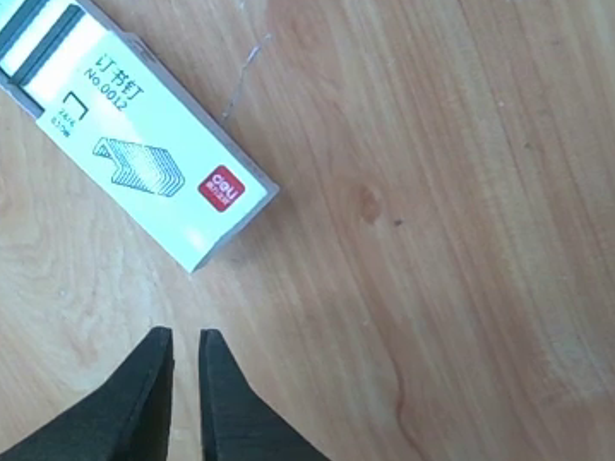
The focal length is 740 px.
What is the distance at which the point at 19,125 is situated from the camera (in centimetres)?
19.4

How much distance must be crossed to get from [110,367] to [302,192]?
0.075 metres

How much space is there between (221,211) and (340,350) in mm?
55

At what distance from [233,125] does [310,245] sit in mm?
37

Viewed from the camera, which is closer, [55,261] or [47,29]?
[47,29]

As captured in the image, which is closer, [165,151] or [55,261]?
[165,151]

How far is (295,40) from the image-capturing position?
183 millimetres

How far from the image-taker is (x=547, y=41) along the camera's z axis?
0.587ft

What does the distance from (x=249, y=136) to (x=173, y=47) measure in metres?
0.030

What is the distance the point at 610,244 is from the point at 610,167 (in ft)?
0.061

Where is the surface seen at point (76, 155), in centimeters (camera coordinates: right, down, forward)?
(-5.6, -1.8, 17.4)

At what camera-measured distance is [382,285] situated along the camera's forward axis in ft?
0.639

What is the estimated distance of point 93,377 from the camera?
0.681ft

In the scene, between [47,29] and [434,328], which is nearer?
[47,29]

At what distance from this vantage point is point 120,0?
0.606 feet

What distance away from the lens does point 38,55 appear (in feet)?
0.578

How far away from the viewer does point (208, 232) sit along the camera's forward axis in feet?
0.555

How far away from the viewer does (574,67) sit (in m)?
0.180

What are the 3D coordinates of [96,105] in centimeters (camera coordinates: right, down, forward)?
(-5.0, -2.9, 16.9)

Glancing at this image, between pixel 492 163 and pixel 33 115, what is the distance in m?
0.113

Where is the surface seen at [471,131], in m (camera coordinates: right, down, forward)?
(0.039, -0.024, 0.185)
